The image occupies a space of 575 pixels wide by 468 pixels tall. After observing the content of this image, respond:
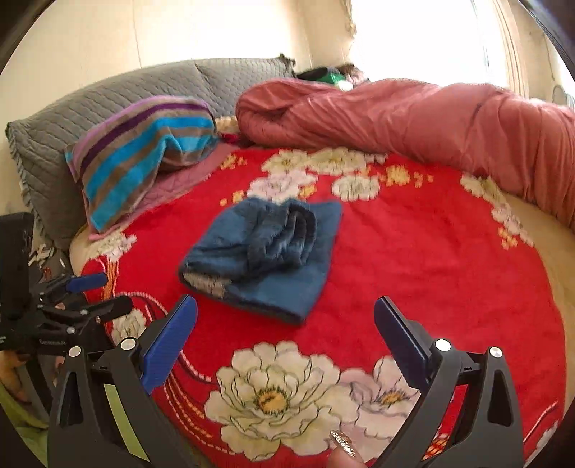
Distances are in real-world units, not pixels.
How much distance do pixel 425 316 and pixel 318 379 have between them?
0.430ft

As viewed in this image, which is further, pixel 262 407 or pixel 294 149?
pixel 294 149

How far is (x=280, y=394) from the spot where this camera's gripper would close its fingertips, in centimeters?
10.4

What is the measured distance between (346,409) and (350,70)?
8.169ft

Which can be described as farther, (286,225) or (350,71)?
(350,71)

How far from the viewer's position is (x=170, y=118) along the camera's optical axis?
0.601 metres

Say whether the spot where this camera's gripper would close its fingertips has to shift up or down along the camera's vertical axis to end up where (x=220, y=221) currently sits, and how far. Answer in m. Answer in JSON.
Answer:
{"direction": "up", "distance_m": 0.060}

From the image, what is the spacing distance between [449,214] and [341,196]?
220 millimetres

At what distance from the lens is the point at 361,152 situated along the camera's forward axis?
1.937 feet

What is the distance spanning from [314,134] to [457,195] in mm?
491

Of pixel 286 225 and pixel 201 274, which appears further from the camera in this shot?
pixel 286 225

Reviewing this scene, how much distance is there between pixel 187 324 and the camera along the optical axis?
0.099 metres

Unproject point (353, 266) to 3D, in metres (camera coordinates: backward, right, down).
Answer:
(-0.279, 0.090, 0.038)

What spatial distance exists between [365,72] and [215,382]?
114.29 inches

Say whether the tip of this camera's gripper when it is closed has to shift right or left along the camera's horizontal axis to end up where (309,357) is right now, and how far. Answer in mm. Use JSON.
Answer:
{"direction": "right", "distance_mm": 22}

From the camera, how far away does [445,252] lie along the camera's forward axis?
0.259 metres

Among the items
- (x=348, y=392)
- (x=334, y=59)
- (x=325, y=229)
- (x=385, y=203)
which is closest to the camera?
(x=348, y=392)

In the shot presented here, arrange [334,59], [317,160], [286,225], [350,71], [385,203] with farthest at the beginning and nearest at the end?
[334,59] > [350,71] > [317,160] > [385,203] > [286,225]

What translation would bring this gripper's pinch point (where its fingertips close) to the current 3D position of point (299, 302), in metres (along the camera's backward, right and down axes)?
(-0.092, 0.014, 0.031)

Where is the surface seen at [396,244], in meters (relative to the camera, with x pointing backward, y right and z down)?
(-0.299, 0.166, 0.010)

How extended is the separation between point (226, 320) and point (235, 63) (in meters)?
1.618

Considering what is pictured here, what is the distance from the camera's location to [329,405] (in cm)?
14.2

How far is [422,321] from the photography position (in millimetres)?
189

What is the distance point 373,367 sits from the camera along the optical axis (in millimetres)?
163

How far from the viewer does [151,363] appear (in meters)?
0.062

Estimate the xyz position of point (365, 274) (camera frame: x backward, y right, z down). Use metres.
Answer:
(-0.263, 0.101, 0.047)

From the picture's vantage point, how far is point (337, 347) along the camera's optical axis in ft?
0.624
